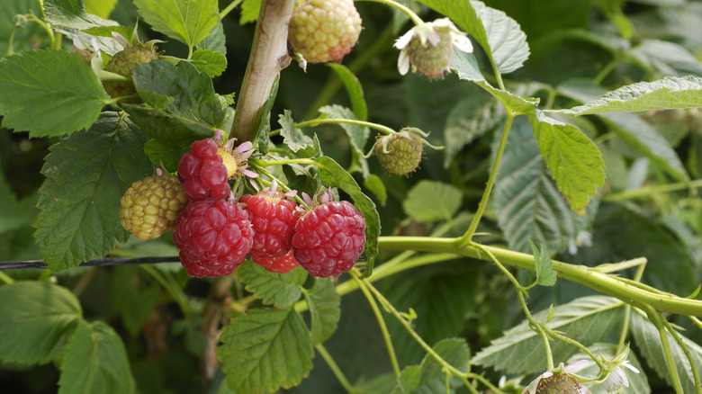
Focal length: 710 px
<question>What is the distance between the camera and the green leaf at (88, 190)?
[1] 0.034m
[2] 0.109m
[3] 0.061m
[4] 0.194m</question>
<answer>[4]</answer>
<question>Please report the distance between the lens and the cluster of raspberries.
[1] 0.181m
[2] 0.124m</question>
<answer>[1]</answer>
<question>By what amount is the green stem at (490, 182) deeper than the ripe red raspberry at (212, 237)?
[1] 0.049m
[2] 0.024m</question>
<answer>[1]</answer>
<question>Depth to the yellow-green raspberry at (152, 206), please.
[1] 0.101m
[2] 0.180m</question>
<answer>[2]</answer>
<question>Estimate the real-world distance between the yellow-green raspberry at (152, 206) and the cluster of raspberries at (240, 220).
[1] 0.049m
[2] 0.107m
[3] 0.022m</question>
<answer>[3]</answer>
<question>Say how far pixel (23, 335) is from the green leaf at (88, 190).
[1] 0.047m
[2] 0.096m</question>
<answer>[2]</answer>
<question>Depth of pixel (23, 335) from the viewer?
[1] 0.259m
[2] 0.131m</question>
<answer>[1]</answer>
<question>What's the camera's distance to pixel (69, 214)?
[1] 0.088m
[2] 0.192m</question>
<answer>[2]</answer>
